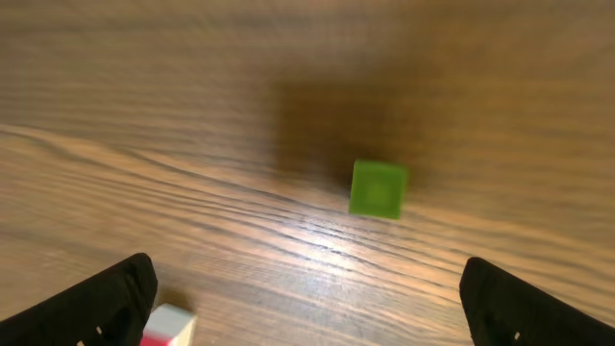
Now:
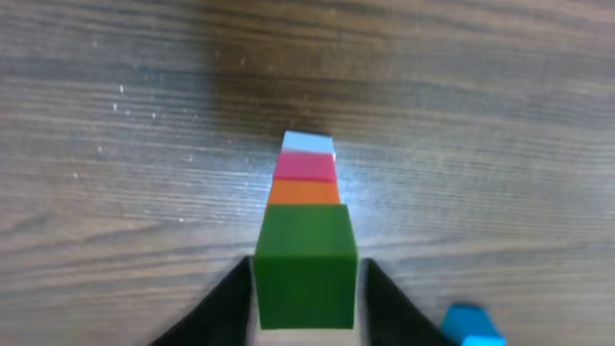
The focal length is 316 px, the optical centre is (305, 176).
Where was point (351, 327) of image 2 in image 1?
on the gripper
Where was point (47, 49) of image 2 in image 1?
[16, 219]
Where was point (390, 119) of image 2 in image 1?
[240, 312]
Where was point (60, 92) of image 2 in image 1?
[16, 247]
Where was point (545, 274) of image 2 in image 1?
out of view
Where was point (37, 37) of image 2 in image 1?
[13, 211]
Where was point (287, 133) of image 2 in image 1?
[161, 307]
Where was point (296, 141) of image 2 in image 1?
[158, 319]
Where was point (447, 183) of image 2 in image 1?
out of view
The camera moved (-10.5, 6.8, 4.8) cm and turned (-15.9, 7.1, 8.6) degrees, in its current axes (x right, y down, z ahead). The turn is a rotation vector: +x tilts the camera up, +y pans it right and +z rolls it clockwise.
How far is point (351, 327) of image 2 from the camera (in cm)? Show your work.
In image 1: it moves with the camera, so can't triangulate
Depth by eye ≈ 8.6 cm
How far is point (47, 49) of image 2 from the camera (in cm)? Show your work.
In image 1: (16, 219)
Lens distortion: small
With the camera's turn undone = (16, 219) rotated by (15.9, -7.1, -8.6) degrees = (-54, 182)
Parallax in y = 182 − 49 = 133 px
Pixels from centre = 182 − 176 = 6 px
Depth = (focal length × move down − pixels from centre × move ahead) / parallax = (316 × 6.8 − 6 × 4.8) / 133 = (2148.8 − 28.8) / 133 = 2120 / 133 = 15.9 cm
